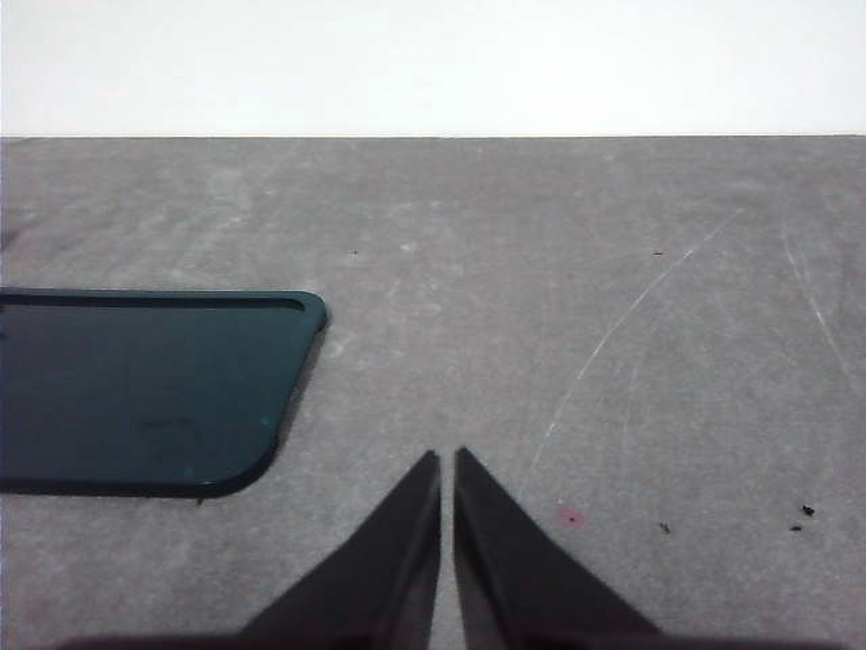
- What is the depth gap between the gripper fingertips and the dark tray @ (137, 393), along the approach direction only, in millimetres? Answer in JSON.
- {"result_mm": 180}
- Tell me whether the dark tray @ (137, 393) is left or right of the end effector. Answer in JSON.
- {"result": "left"}
